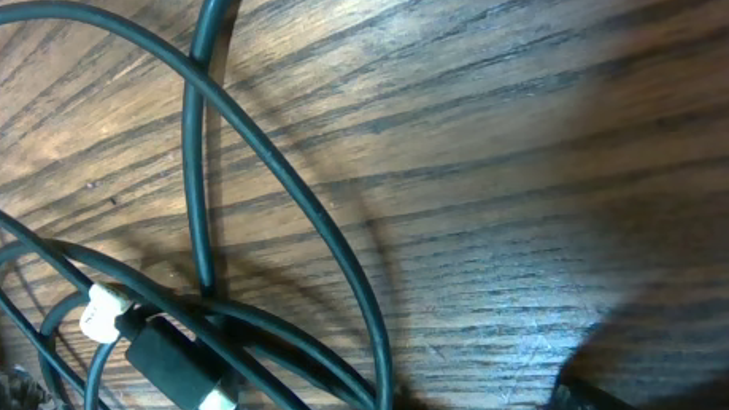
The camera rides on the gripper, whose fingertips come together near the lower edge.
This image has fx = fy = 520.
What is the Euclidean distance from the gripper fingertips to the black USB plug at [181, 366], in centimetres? 3.3
